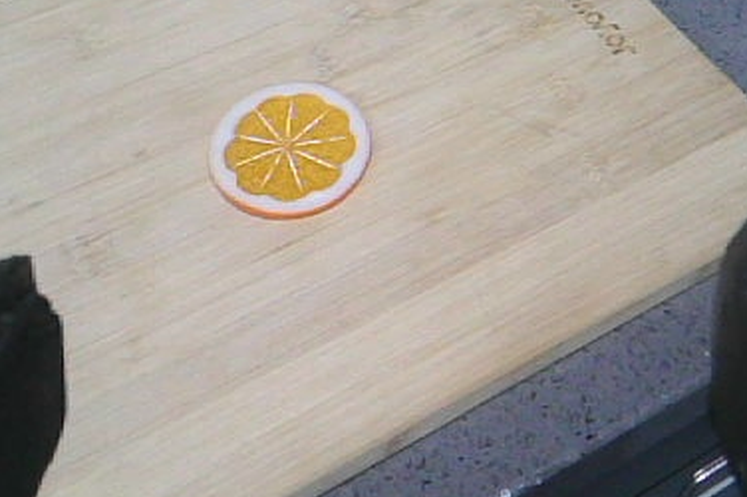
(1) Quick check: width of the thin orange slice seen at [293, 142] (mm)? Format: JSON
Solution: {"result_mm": 57}
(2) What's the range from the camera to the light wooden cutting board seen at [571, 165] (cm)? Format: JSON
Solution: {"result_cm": 34.4}
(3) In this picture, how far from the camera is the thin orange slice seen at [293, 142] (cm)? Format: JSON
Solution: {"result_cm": 34.8}
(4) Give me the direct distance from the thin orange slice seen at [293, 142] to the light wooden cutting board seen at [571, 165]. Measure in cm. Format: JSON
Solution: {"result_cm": 9.9}
